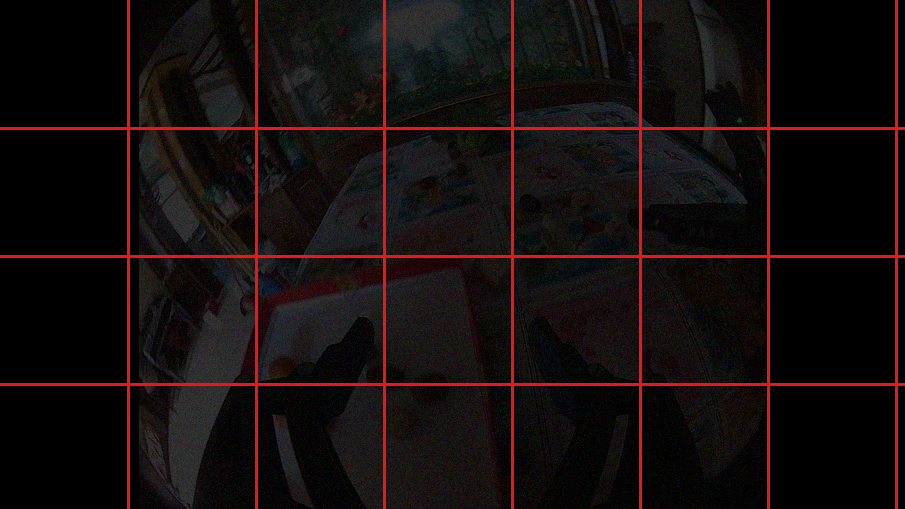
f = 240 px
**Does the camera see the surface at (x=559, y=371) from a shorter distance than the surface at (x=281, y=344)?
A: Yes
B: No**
A

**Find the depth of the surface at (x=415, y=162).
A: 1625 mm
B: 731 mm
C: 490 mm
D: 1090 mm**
C

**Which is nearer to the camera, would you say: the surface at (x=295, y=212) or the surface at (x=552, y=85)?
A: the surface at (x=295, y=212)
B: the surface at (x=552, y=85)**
B

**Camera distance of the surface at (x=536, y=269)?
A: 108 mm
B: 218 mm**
B

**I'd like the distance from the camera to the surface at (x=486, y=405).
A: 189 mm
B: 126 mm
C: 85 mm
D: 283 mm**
B

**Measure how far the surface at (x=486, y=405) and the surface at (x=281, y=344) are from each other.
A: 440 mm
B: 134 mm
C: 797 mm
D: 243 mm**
D

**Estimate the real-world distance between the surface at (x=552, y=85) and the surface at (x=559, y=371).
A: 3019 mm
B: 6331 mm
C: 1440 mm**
C

